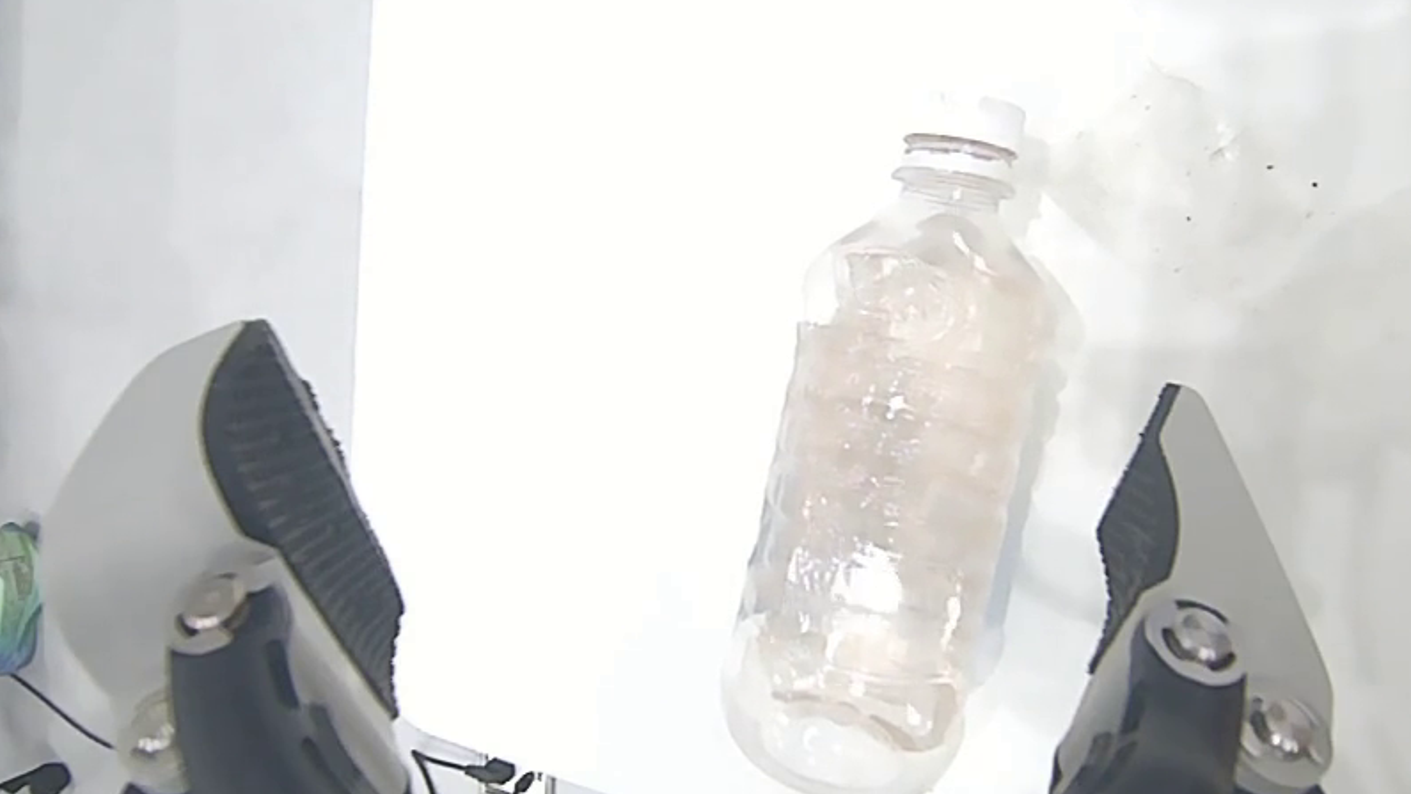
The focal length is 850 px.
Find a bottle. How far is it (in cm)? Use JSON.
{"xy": [925, 315], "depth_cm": 20.9}
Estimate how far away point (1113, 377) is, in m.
0.240
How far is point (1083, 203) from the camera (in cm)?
24.1
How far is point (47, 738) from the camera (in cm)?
138.5
